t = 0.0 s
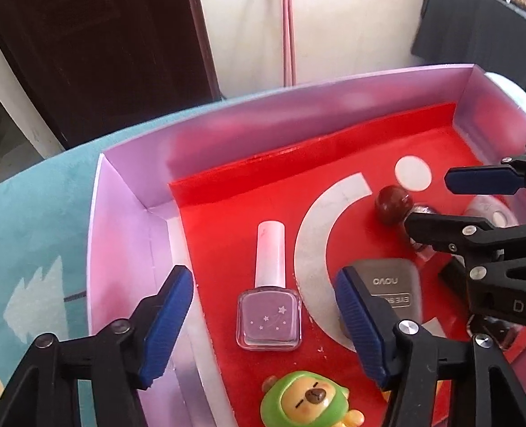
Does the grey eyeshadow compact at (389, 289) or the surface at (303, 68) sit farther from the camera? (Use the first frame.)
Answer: The surface at (303, 68)
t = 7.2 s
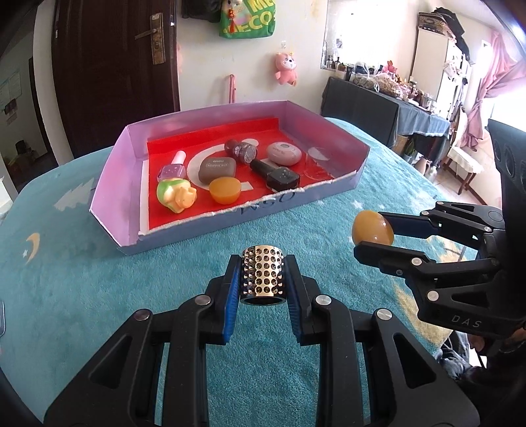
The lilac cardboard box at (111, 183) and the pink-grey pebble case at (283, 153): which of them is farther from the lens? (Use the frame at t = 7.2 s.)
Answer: The pink-grey pebble case
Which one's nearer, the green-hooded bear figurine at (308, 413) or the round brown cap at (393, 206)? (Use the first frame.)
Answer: The green-hooded bear figurine
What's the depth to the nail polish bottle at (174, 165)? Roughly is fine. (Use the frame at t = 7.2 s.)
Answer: Approx. 10 inches
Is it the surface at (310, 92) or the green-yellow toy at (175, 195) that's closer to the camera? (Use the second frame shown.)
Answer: The green-yellow toy at (175, 195)
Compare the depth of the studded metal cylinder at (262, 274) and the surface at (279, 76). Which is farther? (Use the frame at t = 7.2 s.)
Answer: The surface at (279, 76)
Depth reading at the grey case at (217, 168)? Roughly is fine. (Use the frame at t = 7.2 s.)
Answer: Approx. 10 inches
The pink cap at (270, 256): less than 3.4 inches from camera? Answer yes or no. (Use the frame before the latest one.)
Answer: No
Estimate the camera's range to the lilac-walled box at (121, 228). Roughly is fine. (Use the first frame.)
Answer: Approx. 6 inches
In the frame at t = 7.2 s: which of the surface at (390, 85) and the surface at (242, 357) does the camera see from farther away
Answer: The surface at (390, 85)
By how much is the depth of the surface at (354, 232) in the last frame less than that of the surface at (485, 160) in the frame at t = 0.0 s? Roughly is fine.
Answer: 2 inches
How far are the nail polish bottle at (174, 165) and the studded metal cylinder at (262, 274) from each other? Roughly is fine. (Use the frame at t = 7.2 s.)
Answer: Approx. 8 inches
